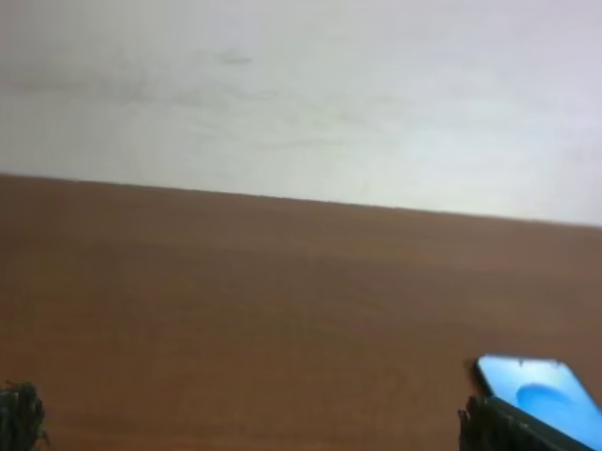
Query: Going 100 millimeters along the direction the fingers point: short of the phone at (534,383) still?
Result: yep
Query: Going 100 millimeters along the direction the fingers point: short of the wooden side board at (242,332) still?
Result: yep
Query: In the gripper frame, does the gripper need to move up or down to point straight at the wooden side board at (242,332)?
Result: down
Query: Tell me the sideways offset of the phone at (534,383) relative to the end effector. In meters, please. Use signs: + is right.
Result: 0.206
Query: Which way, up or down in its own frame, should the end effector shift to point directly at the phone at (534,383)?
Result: down
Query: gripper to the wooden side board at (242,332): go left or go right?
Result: left
